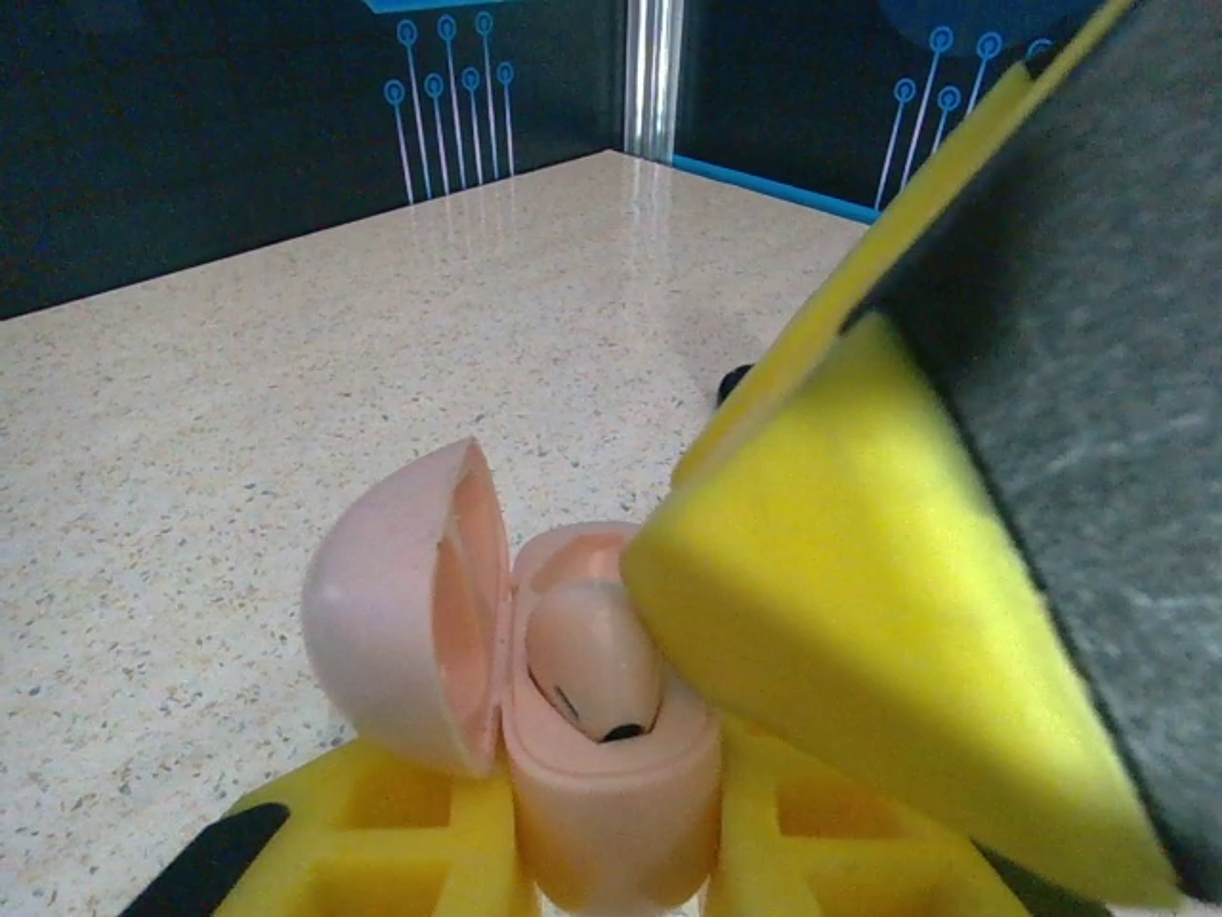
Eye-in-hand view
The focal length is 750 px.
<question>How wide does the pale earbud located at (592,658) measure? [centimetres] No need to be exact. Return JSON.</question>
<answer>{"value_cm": 1}</answer>
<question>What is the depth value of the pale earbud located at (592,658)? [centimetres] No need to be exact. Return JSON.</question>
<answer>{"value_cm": 6}</answer>
